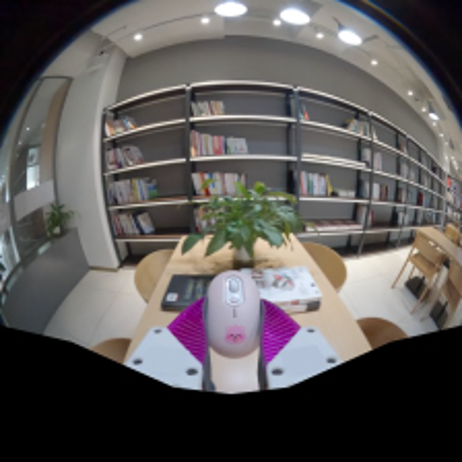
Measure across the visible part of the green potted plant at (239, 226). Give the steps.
Physical span ≈ 22.8 cm
Edge pixels: (220, 196), (253, 249)
Apparent span = √((253 - 220)² + (249 - 196)²) = 62 px
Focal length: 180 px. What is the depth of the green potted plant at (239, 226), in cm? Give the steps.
Distance = focal length × physical span / apparent span = 180 × 22.8 / 62 = 66.2 cm
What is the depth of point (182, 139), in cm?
184.0
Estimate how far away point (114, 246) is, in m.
2.008
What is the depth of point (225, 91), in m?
1.633
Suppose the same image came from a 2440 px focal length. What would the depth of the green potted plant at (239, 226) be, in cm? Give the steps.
Distance = focal length × physical span / apparent span = 2440 × 22.8 / 62 = 897.3 cm
